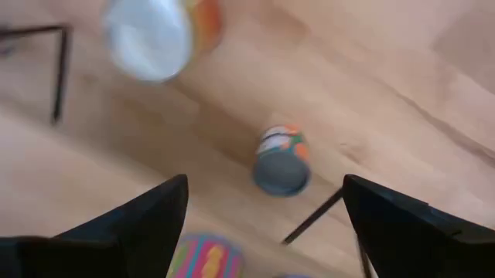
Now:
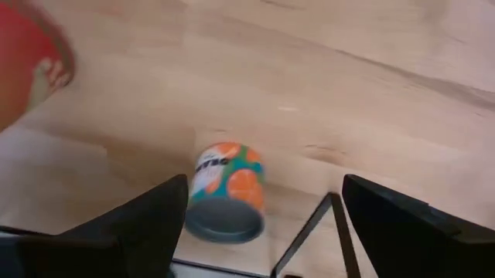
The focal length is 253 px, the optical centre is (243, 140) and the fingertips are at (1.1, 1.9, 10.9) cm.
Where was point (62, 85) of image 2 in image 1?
[210, 51]
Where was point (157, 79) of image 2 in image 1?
[266, 69]
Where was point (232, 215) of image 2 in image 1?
[288, 171]
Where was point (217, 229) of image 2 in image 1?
[271, 183]
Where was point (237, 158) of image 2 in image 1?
[298, 136]
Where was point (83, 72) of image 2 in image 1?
[223, 48]
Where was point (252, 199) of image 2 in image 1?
[306, 162]
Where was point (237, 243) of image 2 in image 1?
[280, 196]
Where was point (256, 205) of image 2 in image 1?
[308, 166]
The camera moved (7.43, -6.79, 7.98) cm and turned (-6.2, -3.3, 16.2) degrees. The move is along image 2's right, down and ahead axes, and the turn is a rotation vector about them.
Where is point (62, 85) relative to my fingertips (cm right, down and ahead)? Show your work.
In image 1: (210, 51)
Lens distortion: small
Corrected for the turn = (210, 51) rotated by (6.2, 3.3, -16.2) degrees = (195, 32)
Parallax in x = 195 - 62 = 133 px
Pixels from centre = 195 - 243 = -48 px
Depth = (focal length * move right - pixels from centre * move ahead) / parallax = (253 * 7.43 - (-48) * 7.98) / 133 = (1879.79 - (-383.04)) / 133 = 2262.83 / 133 = 17.0 cm
Right of the camera: about -12.4 cm
Down from the camera: about -3.8 cm
Offset = (right, down, depth) - fingertips = (-12.4, -3.8, 17.0) - (1.1, 1.9, 10.9) = (-13.5, -5.7, 6.1) cm
Would closing now pinch that exact spot? no
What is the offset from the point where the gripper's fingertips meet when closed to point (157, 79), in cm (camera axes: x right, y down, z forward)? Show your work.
In image 1: (266, 69)
Lens distortion: small
Corrected for the turn = (266, 69) rotated by (6.2, 3.3, -16.2) degrees = (256, 32)
Parallax in x = 256 - 157 = 99 px
Pixels from centre = 256 - 243 = 13 px
Depth = (focal length * move right - pixels from centre * move ahead) / parallax = (253 * 7.43 - 13 * 7.98) / 99 = (1879.79 - 103.74) / 99 = 1776.05 / 99 = 17.9 cm
Right of the camera = (x - centre x) * depth / focal length = (157 - 243) * 17.9 / 253 = -6.1 cm
Down from the camera = (y - centre y) * depth / focal length = (79 - 140) * 17.9 / 253 = -4.3 cm
Offset = (right, down, depth) - fingertips = (-6.1, -4.3, 17.9) - (1.1, 1.9, 10.9) = (-7.2, -6.2, 7.0) cm
Would closing now pinch that exact spot? no
